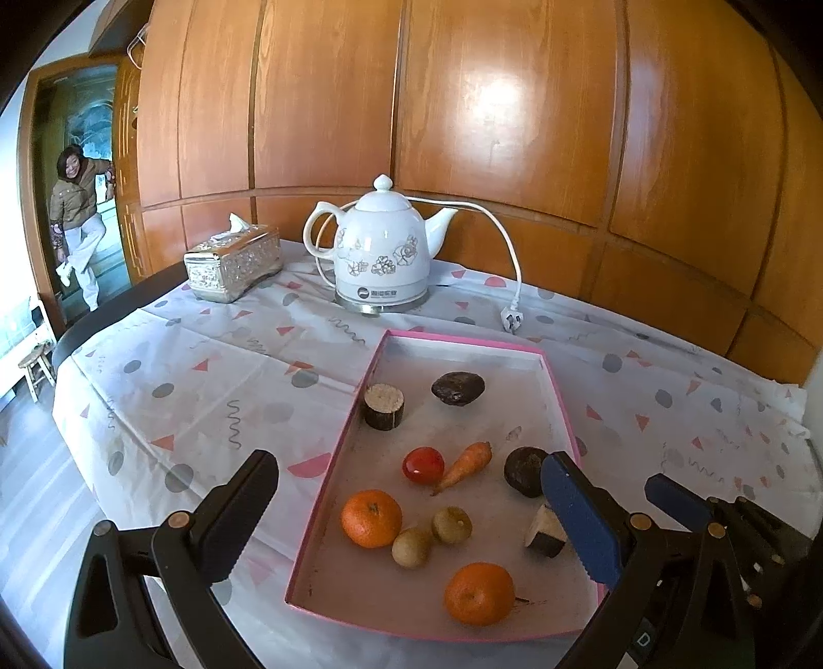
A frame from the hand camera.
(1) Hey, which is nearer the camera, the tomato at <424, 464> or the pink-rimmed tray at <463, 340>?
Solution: the tomato
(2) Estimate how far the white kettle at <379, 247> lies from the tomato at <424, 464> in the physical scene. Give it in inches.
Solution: 11.5 inches
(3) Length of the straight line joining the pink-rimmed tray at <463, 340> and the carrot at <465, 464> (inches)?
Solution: 6.3 inches
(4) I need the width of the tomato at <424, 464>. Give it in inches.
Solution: 1.2 inches
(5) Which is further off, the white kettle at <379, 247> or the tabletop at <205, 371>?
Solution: the white kettle
